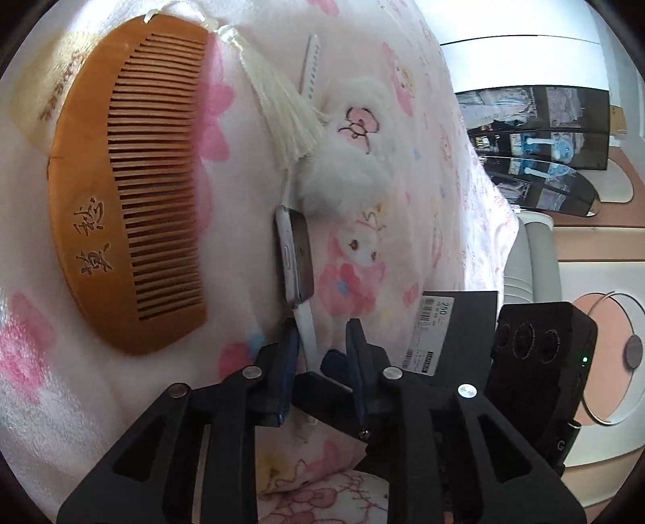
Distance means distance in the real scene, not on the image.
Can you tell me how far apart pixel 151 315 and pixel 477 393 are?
107 mm

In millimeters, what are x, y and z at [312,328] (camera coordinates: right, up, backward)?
(-4, -30, -113)

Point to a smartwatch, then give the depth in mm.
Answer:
(296, 258), 101 mm

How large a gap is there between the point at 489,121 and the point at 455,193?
1.62 meters

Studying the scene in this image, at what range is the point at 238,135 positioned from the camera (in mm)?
78

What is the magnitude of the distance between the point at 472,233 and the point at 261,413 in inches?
34.92

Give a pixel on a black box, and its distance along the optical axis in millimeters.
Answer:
(456, 335), 237 millimeters

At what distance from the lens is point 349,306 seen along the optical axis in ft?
0.48

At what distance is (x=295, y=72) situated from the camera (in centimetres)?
9.2

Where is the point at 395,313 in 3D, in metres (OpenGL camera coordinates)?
(0.064, -0.043, -0.203)

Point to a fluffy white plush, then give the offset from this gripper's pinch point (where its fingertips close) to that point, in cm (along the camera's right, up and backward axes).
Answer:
(355,161), offset (1.6, 8.1, 2.4)

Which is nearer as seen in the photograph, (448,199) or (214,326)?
(214,326)

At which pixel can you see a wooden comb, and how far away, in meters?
(121, 194), 0.050 meters

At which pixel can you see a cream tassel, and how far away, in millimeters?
(286, 113), 92 millimeters

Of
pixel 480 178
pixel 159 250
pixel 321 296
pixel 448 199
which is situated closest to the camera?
pixel 159 250

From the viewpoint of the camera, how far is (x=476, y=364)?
0.666ft

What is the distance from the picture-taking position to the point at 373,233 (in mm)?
163

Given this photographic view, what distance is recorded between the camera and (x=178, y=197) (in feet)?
0.21

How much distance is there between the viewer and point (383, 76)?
0.17m

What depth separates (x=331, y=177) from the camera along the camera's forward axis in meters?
0.10

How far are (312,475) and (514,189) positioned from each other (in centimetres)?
248.4

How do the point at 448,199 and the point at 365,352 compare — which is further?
the point at 448,199
